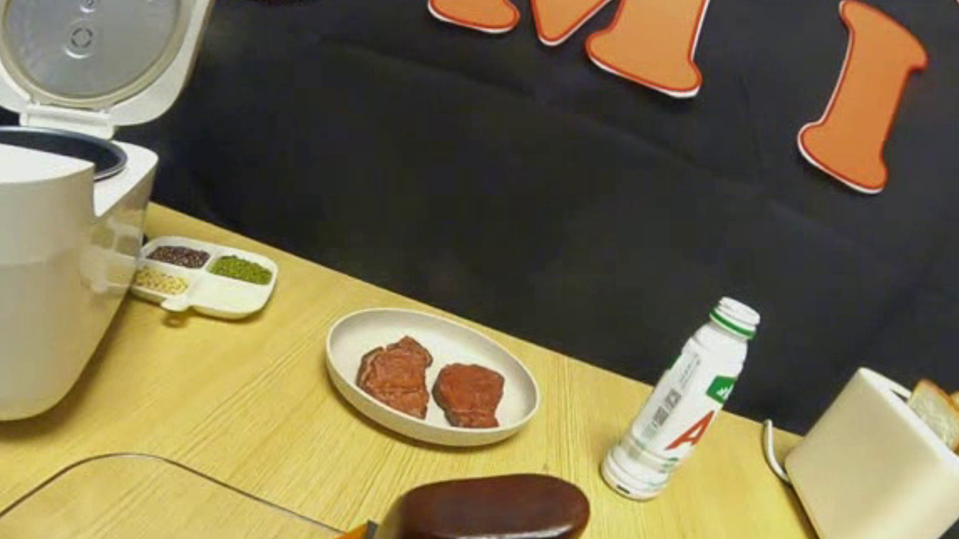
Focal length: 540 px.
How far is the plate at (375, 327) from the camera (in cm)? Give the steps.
Actual size: about 20.7 cm
Opposite edges: (325, 348), (536, 409)
Size in the image = sqrt((536 - 325)^2 + (409 - 348)^2) = 220 px
Distance from the camera = focal length * actual size / size in the image = 540 * 20.7 / 220 = 50.8 cm
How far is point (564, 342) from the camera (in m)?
0.723
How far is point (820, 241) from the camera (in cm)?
55.9
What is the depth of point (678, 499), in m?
0.405
